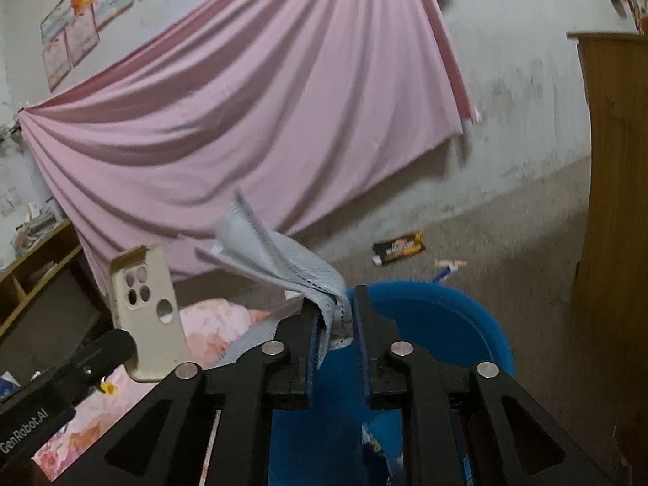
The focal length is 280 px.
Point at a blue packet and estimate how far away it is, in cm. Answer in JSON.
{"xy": [375, 442], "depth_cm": 33.9}
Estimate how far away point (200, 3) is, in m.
0.727
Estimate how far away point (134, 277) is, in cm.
12.8
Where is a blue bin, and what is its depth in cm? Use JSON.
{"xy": [453, 319], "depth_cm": 25.6}
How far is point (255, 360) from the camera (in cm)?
7.1
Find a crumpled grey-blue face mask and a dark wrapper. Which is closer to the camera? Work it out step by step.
Crumpled grey-blue face mask: at (270, 255), depth ≈ 11.0 cm
Dark wrapper: at (398, 248), depth ≈ 114.2 cm
Compare the depths: 11.0 < 114.2
Closer: crumpled grey-blue face mask
